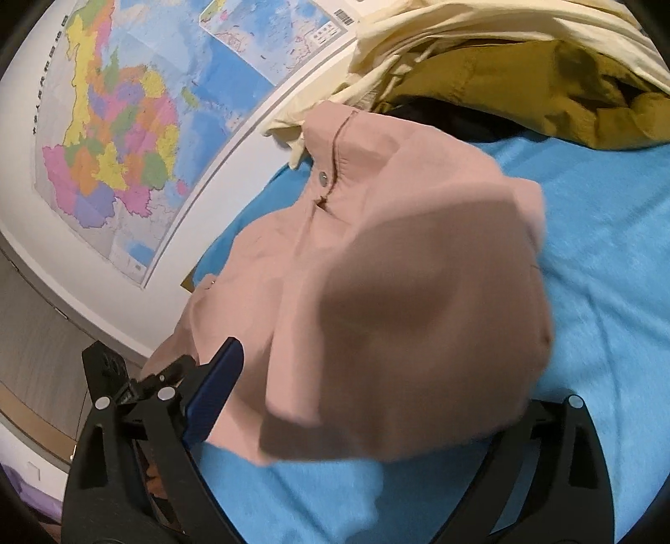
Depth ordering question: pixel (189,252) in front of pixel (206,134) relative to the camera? No.
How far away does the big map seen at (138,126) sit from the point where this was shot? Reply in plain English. From the viewpoint of this photo, the big map seen at (138,126) is 31.9 centimetres away.
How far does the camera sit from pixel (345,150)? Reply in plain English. Pixel (345,150) sits 17.9 centimetres from the camera.
